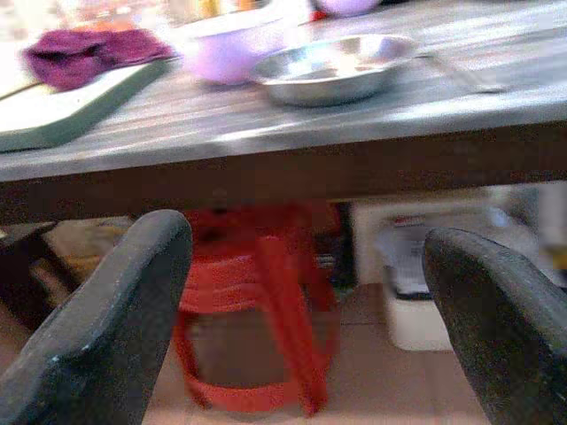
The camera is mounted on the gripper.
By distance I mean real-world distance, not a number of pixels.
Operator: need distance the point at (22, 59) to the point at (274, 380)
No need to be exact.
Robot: 803 mm or so.
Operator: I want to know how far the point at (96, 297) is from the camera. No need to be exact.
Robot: Roughly 62 mm.
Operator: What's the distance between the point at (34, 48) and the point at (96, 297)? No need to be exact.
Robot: Roughly 528 mm in a straight line.
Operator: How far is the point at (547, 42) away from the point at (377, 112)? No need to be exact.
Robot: The distance is about 248 mm.
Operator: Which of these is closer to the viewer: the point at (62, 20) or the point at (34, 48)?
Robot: Looks like the point at (34, 48).
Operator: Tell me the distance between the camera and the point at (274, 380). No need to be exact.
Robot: About 883 mm from the camera.
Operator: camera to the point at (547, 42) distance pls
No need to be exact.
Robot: The camera is 395 mm from the point at (547, 42).
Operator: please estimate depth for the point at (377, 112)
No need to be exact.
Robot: 309 mm or so.
